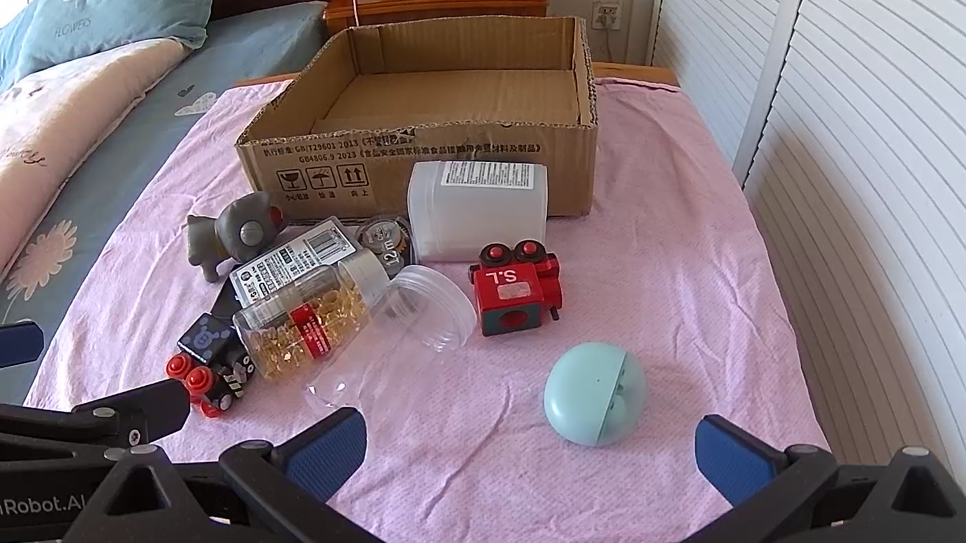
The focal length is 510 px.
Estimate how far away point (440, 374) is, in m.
0.284
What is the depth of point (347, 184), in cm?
33.6
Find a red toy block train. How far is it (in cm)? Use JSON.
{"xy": [519, 290], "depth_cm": 29.0}
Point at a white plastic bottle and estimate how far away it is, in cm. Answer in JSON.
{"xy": [478, 218], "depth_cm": 30.4}
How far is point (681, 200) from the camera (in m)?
0.387
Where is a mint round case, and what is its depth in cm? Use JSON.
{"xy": [595, 393], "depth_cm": 25.4}
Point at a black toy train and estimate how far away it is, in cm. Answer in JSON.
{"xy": [207, 366], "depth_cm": 25.2}
